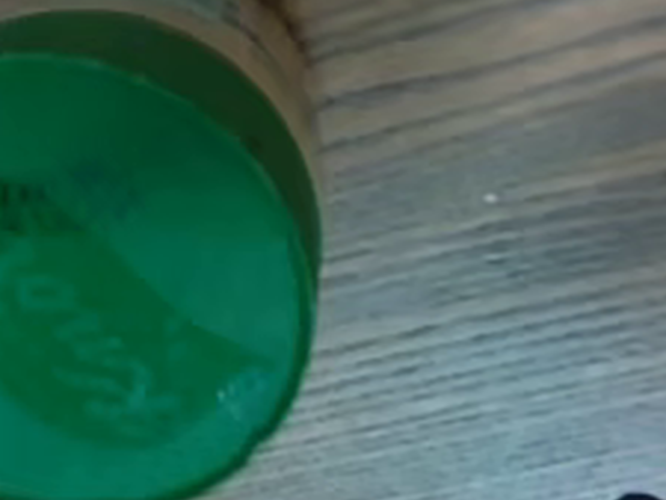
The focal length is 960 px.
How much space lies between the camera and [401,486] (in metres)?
0.229

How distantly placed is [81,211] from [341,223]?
0.313 ft

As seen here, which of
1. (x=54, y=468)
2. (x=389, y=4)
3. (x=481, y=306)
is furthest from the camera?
(x=481, y=306)

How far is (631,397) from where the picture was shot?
0.721 ft

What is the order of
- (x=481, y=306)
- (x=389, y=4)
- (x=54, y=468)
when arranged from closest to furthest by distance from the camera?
(x=54, y=468) < (x=389, y=4) < (x=481, y=306)

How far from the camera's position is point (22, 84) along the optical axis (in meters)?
0.106

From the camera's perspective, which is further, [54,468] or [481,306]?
[481,306]

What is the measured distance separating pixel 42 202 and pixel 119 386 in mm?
26

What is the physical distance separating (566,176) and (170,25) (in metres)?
0.100

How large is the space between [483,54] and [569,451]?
0.091 metres

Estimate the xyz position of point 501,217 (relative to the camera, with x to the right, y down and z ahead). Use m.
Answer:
(0.032, -0.007, 0.203)

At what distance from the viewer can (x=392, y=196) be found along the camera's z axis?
201 millimetres

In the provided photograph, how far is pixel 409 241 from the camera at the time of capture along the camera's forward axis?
0.205 metres

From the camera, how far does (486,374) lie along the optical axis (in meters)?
0.217

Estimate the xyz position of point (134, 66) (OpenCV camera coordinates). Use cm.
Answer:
(-2.3, -2.1, 10.8)

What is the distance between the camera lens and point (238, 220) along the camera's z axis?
11.4 cm

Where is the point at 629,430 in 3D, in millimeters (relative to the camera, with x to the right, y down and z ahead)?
(61, 38, 223)

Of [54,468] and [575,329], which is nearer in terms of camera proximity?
[54,468]

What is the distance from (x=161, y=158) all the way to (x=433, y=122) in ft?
0.309

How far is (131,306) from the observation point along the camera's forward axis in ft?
0.387

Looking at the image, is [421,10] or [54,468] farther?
[421,10]

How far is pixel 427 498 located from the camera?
0.230m

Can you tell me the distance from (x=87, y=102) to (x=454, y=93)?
10.0cm
